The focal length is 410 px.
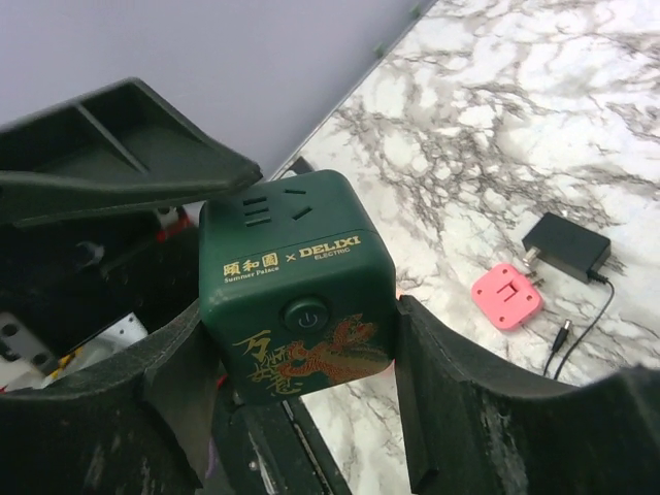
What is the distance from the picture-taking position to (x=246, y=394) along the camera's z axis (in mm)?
131

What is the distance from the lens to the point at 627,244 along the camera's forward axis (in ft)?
1.348

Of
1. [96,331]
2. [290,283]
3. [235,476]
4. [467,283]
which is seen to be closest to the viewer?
[290,283]

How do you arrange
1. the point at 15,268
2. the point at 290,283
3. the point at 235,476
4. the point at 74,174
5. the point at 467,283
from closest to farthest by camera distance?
the point at 290,283 → the point at 74,174 → the point at 15,268 → the point at 467,283 → the point at 235,476

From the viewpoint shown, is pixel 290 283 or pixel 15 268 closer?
pixel 290 283

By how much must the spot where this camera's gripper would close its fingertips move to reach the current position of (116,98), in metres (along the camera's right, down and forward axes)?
(-0.076, -0.077, 0.003)

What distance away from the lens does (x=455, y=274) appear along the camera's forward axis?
1.648 ft

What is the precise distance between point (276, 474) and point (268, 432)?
55 millimetres

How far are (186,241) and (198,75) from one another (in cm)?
57.3

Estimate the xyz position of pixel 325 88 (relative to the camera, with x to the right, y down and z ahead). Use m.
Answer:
(-0.016, -0.322, 0.801)

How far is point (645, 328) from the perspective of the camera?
375mm

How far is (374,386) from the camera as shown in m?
0.501

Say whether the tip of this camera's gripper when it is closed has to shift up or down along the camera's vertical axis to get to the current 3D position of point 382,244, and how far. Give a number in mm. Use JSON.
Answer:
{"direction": "up", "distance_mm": 21}

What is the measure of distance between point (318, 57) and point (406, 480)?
700 millimetres

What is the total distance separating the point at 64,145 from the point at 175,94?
59.4cm

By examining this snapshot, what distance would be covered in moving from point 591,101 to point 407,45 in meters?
0.355

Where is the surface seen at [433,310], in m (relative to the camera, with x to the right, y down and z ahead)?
(0.124, 0.075, 0.499)

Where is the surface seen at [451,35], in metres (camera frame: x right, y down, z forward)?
(0.201, -0.366, 0.683)

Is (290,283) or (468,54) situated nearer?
(290,283)

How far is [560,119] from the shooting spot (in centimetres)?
51.0

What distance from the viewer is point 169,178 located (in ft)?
0.388

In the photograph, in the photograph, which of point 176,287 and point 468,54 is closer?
point 176,287

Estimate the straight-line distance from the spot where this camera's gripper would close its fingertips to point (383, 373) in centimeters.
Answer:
38.3

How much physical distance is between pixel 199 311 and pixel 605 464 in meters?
0.103

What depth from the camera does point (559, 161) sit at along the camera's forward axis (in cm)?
48.7

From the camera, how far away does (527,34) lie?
1.949 feet

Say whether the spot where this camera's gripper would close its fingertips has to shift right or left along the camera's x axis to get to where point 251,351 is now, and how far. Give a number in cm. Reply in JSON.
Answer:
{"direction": "left", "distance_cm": 1.8}
